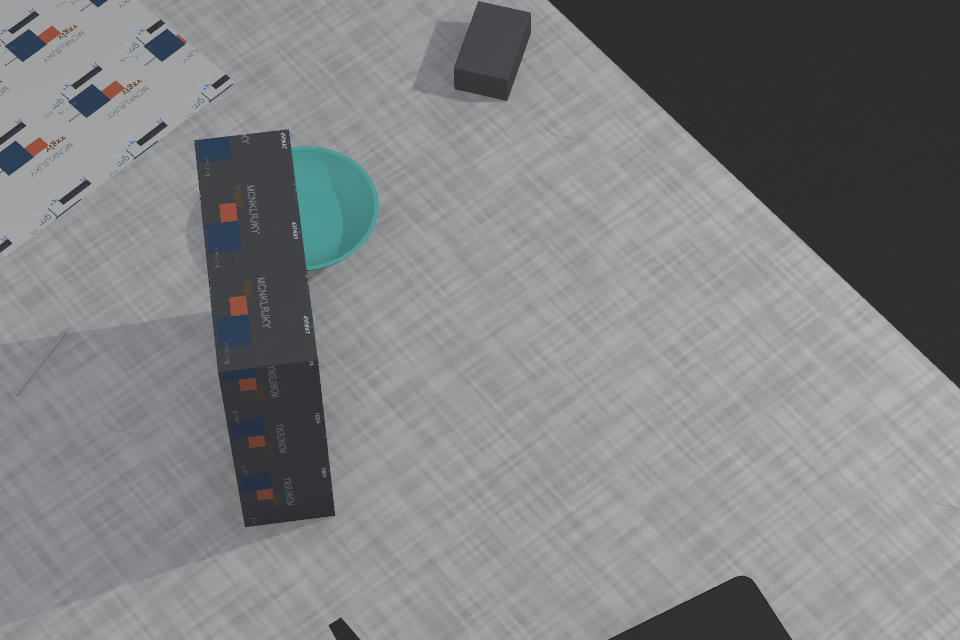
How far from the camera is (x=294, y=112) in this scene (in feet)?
6.020

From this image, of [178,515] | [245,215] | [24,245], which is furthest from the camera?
[24,245]

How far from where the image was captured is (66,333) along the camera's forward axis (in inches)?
68.34

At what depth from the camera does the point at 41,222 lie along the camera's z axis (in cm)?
178.6

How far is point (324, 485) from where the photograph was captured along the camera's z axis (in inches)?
64.09

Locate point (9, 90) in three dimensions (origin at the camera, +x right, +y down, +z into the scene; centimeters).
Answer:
(-33.2, -16.2, 184.6)

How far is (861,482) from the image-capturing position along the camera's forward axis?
167.5 centimetres

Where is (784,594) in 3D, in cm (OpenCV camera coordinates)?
(19.0, 17.1, 163.3)

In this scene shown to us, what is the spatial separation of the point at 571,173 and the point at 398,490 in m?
0.274

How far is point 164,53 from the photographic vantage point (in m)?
1.863

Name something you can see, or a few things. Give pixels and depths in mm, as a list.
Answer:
- box (492, 51): 1830 mm

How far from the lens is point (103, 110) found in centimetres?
183.6

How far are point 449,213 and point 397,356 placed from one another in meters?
0.119

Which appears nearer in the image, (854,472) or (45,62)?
(854,472)

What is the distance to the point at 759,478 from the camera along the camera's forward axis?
66.02 inches

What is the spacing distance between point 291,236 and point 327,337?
7.80 inches

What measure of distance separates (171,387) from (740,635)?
40.7 centimetres
